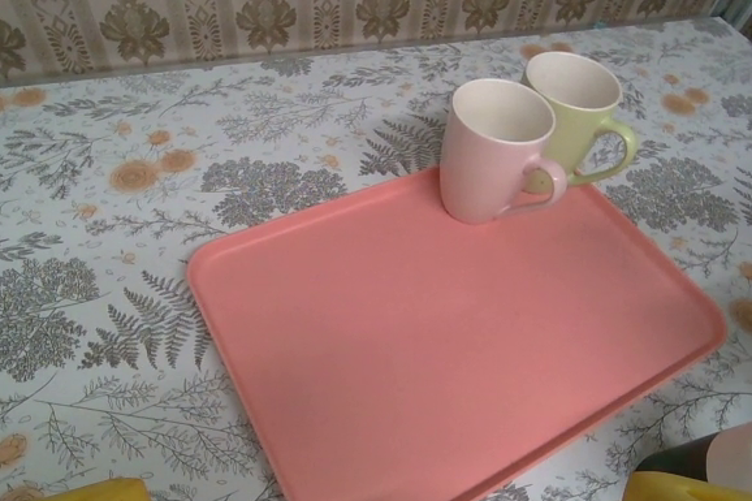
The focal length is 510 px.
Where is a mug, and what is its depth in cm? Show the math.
Pixel: (500, 122)
Edges: (484, 80), (508, 213)
Span in the image = sqrt((508 - 484)^2 + (213 - 80)^2) = 135 px
Actual span ≈ 10.9 cm
Distance = focal length * actual span / span in the image = 510 * 10.9 / 135 = 41.2 cm
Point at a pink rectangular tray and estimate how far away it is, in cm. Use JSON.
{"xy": [414, 354], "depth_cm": 37.9}
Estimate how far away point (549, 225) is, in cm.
46.6
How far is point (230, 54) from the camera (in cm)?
59.1
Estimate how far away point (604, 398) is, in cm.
37.6
